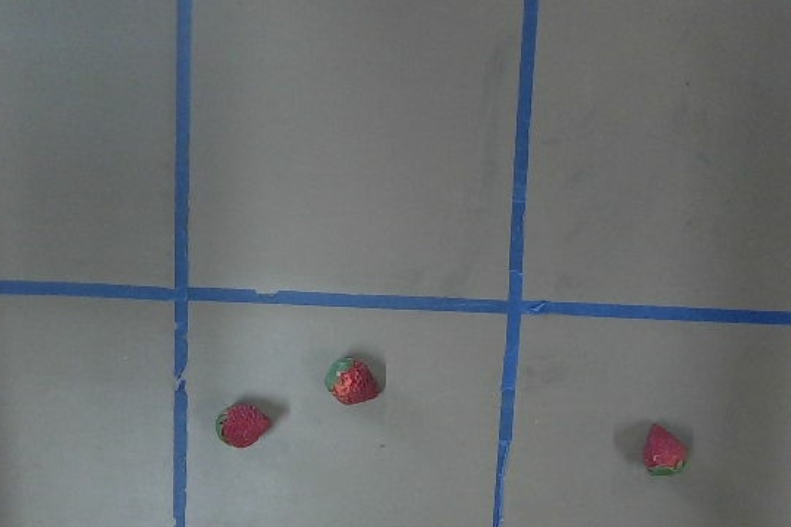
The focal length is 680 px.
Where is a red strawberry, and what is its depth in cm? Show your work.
Location: (665, 454)
Opposite edges: (645, 446), (685, 458)
Size in the image = √((685 - 645)² + (458 - 446)²) = 42 px
Physical size ≈ 2.9 cm
Distance from the camera = focal length · physical size / size in the image = 680 · 2.9 / 42 = 47.0 cm
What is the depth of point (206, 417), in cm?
50.7
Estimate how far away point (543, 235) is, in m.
0.49
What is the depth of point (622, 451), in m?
0.51
